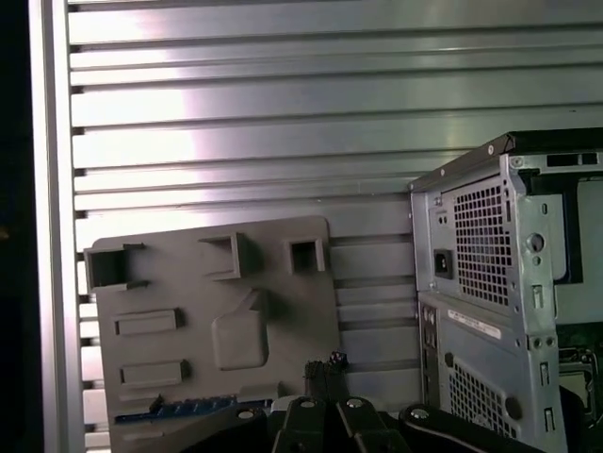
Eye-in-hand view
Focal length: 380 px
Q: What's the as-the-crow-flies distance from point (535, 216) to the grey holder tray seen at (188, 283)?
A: Roughly 273 millimetres
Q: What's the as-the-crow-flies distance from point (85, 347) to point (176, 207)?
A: Roughly 155 millimetres
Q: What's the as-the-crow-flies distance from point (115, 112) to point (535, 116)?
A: Roughly 404 millimetres
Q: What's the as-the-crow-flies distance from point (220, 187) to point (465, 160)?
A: Roughly 214 millimetres
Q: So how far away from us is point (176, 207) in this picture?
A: Roughly 350 millimetres
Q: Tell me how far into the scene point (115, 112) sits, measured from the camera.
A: Roughly 351 millimetres
